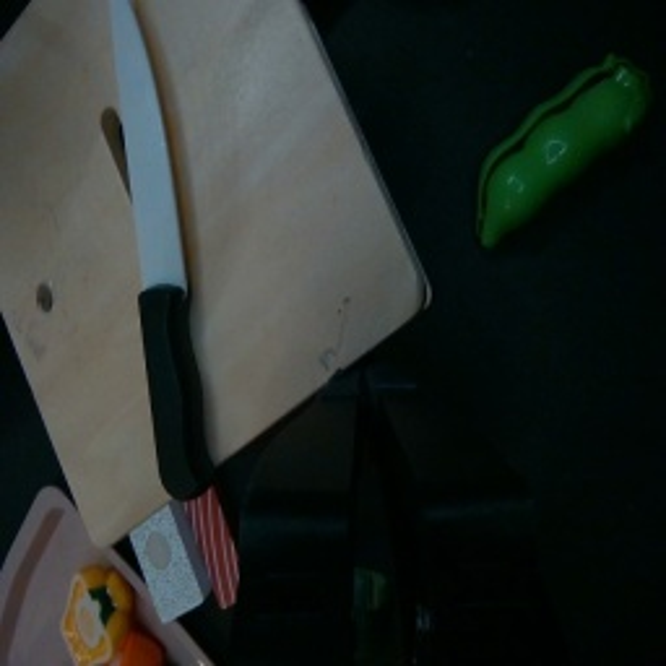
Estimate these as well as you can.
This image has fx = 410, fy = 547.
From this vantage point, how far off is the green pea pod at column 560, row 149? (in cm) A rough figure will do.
The green pea pod at column 560, row 149 sits about 17 centimetres away.

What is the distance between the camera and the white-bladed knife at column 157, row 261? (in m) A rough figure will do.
Estimated at 0.14 metres.

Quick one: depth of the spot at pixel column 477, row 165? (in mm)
Its depth is about 206 millimetres.

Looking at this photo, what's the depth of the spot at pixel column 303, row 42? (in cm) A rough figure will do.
About 12 centimetres from the camera.

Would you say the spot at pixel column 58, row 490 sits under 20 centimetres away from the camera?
No

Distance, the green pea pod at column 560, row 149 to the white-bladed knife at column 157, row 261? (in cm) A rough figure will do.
16 centimetres

